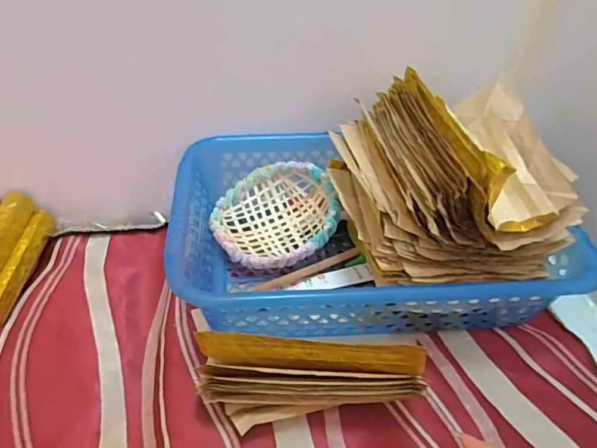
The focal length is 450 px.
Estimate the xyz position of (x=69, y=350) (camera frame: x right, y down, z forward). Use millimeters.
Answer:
(-196, 108, 369)

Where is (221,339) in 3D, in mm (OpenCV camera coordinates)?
(-54, 80, 308)

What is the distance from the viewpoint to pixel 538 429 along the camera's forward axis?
332 millimetres

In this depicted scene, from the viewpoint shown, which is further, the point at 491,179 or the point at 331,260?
the point at 331,260

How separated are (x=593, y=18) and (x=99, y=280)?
1.765 ft

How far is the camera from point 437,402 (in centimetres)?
34.6

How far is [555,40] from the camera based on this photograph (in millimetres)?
473

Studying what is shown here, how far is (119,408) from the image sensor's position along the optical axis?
0.34 meters

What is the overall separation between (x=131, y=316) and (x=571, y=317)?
1.311 ft

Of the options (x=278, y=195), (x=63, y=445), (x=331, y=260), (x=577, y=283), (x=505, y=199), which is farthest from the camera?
(x=278, y=195)

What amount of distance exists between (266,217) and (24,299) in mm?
253

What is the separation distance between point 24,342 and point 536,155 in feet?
1.50

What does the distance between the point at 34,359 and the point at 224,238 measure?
0.644 ft

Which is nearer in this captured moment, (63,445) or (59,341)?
(63,445)

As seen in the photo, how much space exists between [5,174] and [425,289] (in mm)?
488

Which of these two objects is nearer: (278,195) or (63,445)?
(63,445)

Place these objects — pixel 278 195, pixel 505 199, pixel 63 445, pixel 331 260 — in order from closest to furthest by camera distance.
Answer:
1. pixel 63 445
2. pixel 505 199
3. pixel 331 260
4. pixel 278 195

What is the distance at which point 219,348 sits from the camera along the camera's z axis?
0.31 m

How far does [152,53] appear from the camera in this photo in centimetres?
68.3

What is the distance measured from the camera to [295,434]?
318mm

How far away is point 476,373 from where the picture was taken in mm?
369

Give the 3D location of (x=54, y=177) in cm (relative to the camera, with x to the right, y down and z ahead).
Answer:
(-31.2, -5.9, 54.9)

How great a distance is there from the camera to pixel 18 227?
43.3 centimetres
